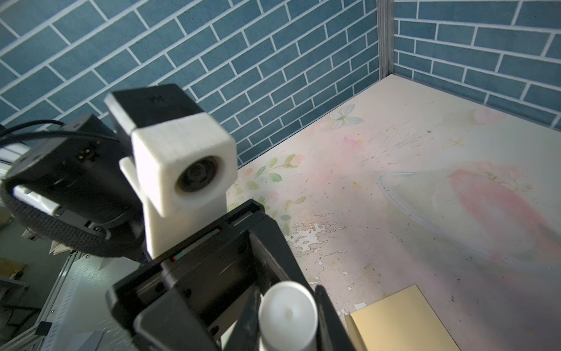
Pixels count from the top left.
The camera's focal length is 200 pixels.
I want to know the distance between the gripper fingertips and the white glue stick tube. Around 0.019 m, I'd say.
